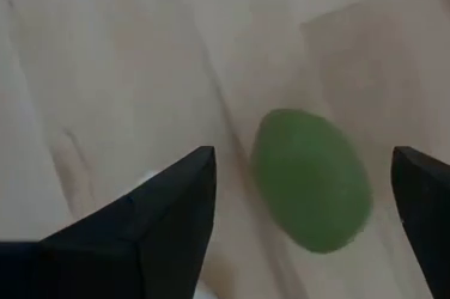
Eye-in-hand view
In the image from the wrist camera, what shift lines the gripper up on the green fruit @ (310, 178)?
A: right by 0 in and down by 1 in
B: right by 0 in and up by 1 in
A
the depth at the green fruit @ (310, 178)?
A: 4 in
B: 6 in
B
